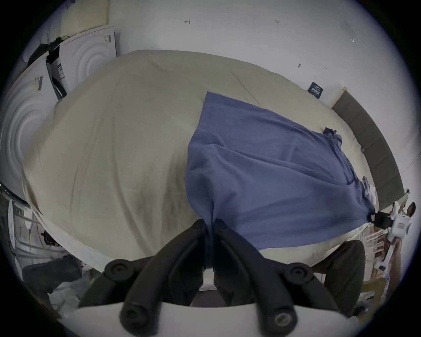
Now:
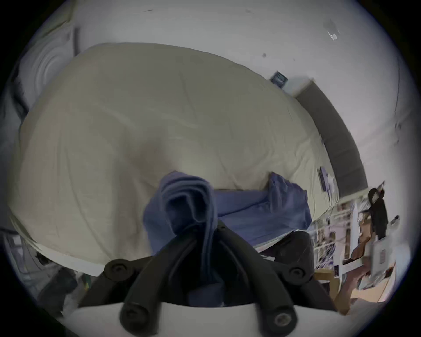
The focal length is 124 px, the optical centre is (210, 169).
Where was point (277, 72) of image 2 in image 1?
[313, 83]
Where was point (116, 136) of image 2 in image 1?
[182, 108]
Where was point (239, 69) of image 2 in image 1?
[281, 78]
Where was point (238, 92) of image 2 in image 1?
[288, 95]
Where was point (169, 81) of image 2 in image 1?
[226, 77]
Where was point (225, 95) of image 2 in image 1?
[279, 95]
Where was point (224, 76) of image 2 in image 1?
[272, 82]
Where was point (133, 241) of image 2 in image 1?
hidden
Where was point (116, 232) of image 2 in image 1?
[169, 215]
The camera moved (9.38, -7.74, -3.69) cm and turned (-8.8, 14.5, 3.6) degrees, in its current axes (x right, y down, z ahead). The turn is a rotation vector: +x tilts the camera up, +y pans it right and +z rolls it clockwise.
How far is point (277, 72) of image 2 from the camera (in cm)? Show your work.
In image 1: (313, 83)
Lens distortion: too large to triangulate
Estimated depth: about 83.7 cm
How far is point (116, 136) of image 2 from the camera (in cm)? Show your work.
In image 1: (182, 108)
Lens distortion: too large to triangulate
Estimated depth: about 22.8 cm
